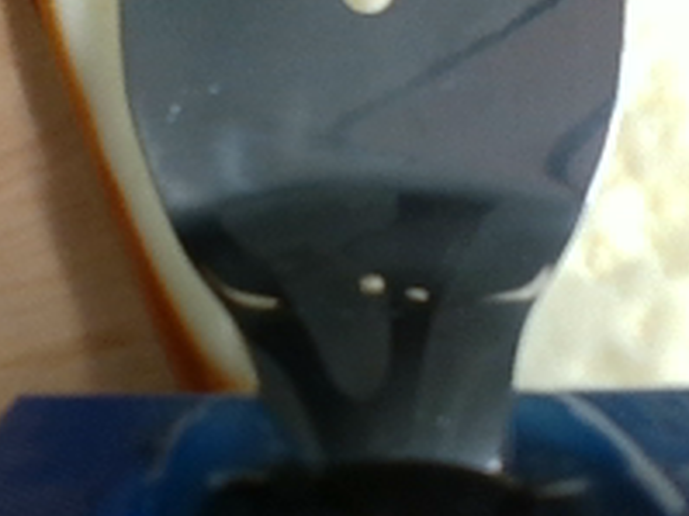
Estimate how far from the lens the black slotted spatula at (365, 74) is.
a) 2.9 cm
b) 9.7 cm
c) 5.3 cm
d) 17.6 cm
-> b
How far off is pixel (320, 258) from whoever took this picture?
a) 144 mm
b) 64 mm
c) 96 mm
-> c
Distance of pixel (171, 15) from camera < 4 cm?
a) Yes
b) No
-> b
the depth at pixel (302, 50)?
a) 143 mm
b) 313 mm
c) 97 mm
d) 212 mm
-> c
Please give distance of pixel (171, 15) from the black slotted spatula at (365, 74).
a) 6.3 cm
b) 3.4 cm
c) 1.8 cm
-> c
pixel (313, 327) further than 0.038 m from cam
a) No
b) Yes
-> b
